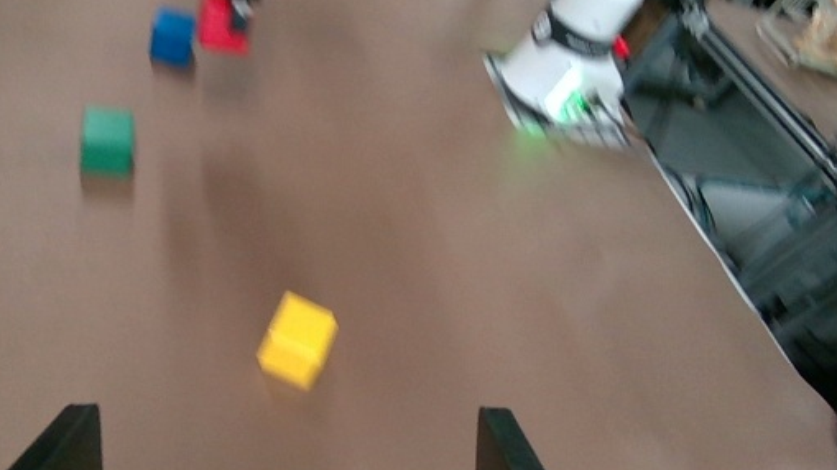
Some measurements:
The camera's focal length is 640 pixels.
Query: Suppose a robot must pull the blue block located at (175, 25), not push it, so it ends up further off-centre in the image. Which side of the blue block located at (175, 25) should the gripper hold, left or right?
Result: left
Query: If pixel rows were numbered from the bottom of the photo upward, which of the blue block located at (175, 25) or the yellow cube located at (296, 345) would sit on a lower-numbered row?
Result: the yellow cube
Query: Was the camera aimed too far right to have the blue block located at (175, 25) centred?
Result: yes
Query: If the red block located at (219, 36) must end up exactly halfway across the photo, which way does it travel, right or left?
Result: right
